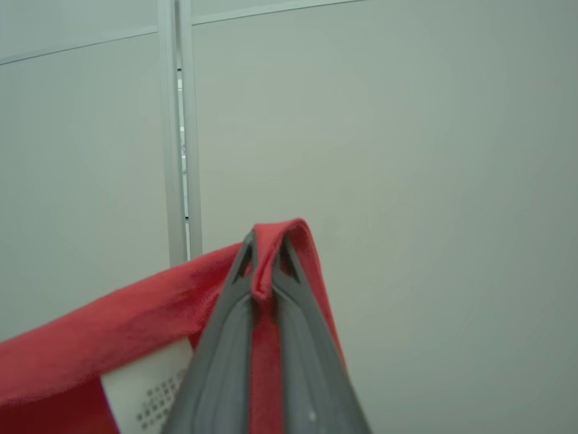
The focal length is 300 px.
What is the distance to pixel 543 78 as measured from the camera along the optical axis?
57.2 centimetres

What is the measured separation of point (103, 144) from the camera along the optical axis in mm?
649

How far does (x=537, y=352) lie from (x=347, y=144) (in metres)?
0.56

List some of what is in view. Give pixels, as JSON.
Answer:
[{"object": "garment", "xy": [51, 356]}]

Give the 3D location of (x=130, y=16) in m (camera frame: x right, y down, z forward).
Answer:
(-0.364, -0.464, 0.634)

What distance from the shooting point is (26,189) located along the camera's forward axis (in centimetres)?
66.2

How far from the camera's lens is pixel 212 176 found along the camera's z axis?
24.70 inches

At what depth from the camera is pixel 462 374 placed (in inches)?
24.64

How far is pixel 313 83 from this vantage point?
61.2 cm

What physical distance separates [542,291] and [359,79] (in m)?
0.55

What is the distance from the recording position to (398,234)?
2.072 feet

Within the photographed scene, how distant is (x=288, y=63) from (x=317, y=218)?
1.069 ft

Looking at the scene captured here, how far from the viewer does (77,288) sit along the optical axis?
26.07 inches

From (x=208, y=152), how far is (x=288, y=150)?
6.78 inches

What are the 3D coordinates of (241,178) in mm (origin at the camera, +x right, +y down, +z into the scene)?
(-102, -81, 627)
